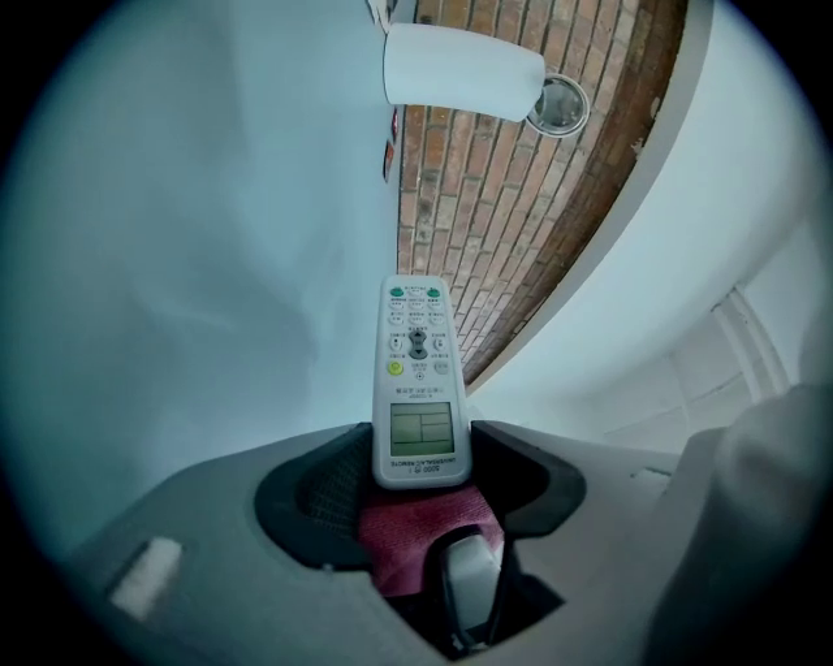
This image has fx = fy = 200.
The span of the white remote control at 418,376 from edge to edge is 4.4 cm.
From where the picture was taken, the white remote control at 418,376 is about 9.6 cm away.
